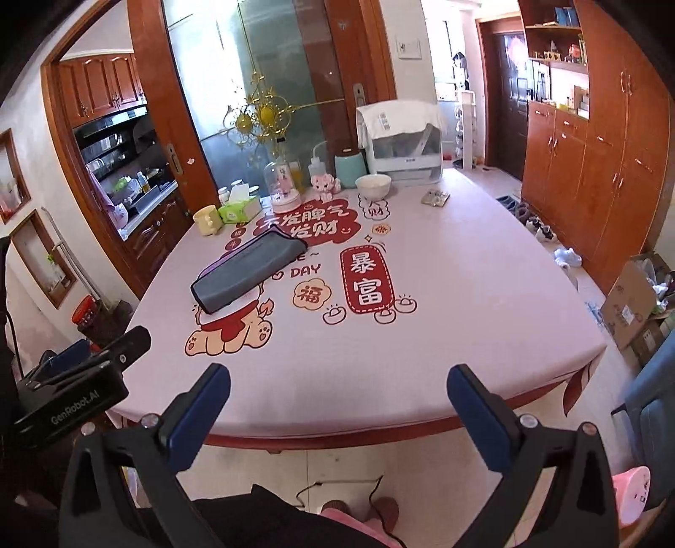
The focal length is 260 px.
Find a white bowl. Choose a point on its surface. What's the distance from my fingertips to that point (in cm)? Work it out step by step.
Where the fingertips would meet: pixel (340, 360), depth ~ 12.9 cm
White bowl: pixel (373, 187), depth ~ 73.5 cm
Forward = object depth - fingertip depth = 73.5 - 12.9 = 60.6 cm
Right of the fingertips ~ 10.6 cm
Down from the fingertips ~ -34.7 cm
Distance = sqrt(forward**2 + right**2 + down**2) = sqrt(60.6**2 + 10.6**2 + (-34.7)**2) = 70.6 cm
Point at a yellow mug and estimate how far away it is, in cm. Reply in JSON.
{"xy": [207, 219], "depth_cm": 78.2}
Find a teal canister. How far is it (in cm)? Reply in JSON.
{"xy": [350, 166], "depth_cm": 83.1}
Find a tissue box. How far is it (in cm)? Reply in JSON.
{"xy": [235, 212], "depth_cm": 82.3}
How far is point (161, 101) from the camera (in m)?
0.65
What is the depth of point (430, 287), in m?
0.49
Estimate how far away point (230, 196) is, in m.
0.85
